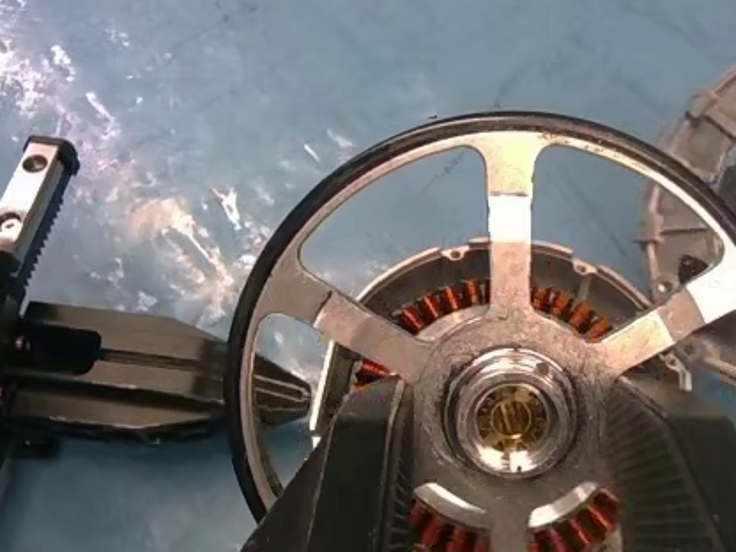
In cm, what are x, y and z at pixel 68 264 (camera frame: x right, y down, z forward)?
(-10.1, -0.3, 24.8)

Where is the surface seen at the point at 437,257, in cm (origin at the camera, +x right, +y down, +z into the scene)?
(2.0, -0.5, 19.3)

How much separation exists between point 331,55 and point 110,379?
6.37 inches

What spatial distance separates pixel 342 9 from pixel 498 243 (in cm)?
22.3

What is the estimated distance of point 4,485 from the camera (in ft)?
0.668

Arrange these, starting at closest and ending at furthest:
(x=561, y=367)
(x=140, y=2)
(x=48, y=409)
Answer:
(x=561, y=367), (x=48, y=409), (x=140, y=2)

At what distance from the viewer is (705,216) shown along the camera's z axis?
0.097 meters

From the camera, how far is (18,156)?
275 millimetres

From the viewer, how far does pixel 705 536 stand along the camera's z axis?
6.0 centimetres

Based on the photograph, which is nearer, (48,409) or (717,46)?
(48,409)

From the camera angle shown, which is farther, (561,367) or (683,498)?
(561,367)

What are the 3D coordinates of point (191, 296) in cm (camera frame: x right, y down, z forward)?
(-5.7, 0.7, 23.6)

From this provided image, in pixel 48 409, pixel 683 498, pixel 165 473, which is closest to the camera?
pixel 683 498

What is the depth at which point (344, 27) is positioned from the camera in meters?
0.291

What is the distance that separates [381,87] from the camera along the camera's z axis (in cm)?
27.3

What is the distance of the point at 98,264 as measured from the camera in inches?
9.72

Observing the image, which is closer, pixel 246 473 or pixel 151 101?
pixel 246 473

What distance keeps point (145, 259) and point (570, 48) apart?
0.583ft

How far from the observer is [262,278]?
0.329 feet

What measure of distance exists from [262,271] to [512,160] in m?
0.039

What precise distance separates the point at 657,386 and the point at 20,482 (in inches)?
7.61

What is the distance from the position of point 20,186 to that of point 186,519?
0.331 feet

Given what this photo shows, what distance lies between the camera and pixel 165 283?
240 millimetres
